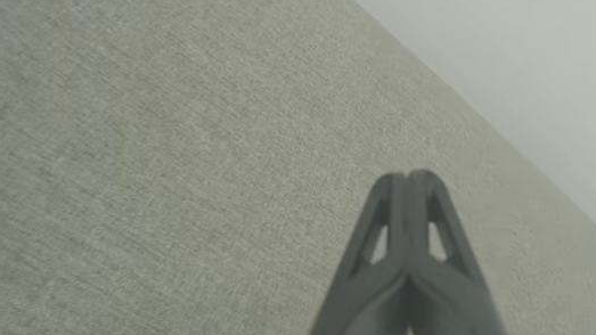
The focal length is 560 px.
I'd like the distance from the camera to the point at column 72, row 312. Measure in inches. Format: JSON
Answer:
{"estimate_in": 7.3}
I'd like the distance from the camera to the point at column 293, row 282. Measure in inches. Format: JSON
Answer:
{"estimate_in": 9.2}
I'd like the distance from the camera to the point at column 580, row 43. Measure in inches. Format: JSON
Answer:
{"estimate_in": 22.2}
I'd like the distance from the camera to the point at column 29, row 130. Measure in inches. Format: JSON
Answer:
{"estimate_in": 8.1}
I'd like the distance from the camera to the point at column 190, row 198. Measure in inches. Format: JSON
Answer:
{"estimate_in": 9.0}
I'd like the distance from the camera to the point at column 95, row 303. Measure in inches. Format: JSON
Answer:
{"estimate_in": 7.5}
